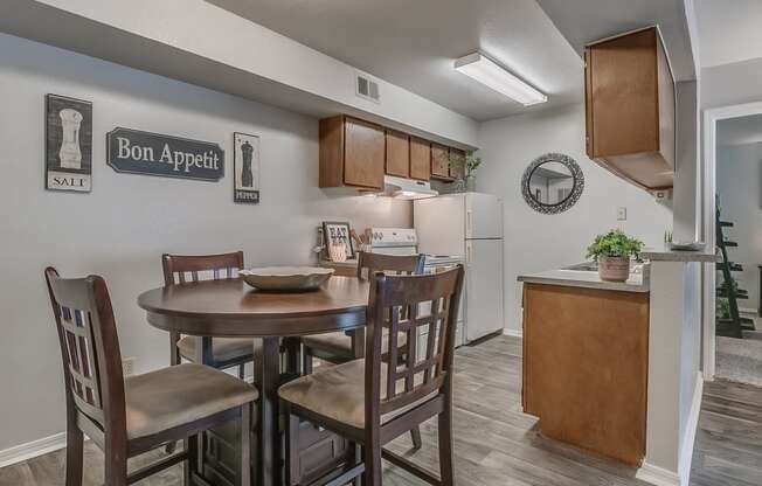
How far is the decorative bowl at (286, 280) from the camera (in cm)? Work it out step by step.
Edge pixels: (238, 276), (332, 276)
Physical span ≈ 38.4 cm
Apparent span = 332 - 238 = 94 px
Focal length ≈ 410 px
Distance = focal length × physical span / apparent span = 410 × 38.4 / 94 = 167.5 cm
